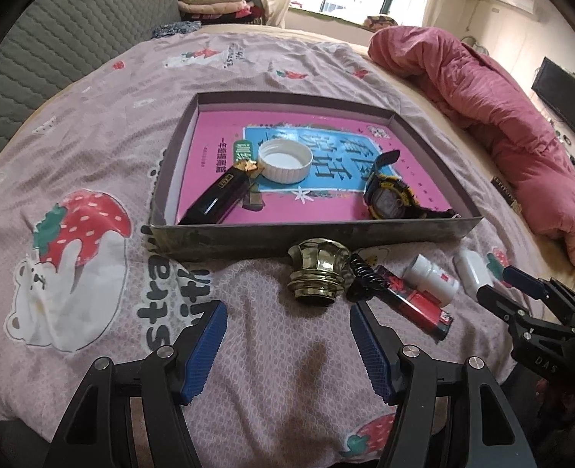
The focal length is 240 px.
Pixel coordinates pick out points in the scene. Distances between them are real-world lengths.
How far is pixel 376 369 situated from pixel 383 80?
0.638 metres

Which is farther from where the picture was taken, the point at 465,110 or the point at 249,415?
the point at 465,110

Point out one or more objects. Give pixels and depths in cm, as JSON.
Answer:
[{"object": "faceted gold cap", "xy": [317, 271], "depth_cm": 13.9}, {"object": "shallow cardboard tray", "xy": [314, 232], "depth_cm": 14.9}, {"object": "pink strawberry-print sheet", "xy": [103, 141], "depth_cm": 20.3}]

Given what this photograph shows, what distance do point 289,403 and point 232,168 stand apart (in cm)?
16.6

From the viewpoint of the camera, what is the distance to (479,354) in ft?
0.449

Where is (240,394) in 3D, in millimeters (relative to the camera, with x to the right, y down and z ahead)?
(-27, 89, 108)

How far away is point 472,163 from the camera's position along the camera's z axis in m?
0.370

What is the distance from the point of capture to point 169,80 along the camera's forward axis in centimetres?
33.6

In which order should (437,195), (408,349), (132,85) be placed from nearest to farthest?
1. (408,349)
2. (437,195)
3. (132,85)

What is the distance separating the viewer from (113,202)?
16.1 centimetres

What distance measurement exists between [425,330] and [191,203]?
20.6 cm

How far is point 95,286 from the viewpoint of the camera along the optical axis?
0.379 ft

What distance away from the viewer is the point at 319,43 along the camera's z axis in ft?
2.303

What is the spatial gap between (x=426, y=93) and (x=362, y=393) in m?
1.003

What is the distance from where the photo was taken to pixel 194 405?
3.85 inches

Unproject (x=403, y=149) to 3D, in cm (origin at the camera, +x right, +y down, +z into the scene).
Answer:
(16.3, -12.1, 29.0)

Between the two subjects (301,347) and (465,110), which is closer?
(301,347)

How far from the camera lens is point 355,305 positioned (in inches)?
4.36
